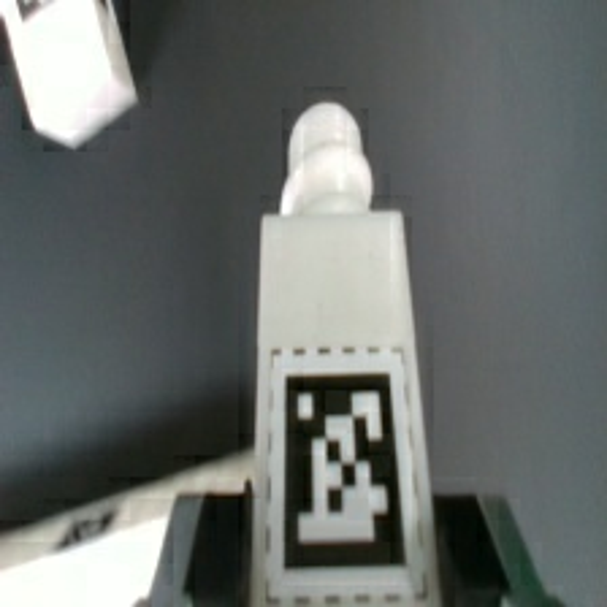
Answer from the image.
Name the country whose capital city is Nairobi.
Kenya

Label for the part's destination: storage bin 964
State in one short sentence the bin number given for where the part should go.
The part should go in bin 964.

Depth comparison between the spot at pixel [508, 470] and the spot seen at [69, 69]: which is farther? Use a full sentence.
Of the spot at pixel [508, 470] and the spot seen at [69, 69], the one with the larger depth is the spot at pixel [508, 470].

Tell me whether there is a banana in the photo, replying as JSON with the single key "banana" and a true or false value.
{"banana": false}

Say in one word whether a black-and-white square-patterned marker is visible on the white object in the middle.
Yes

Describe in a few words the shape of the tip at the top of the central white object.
Rounded and bulbous

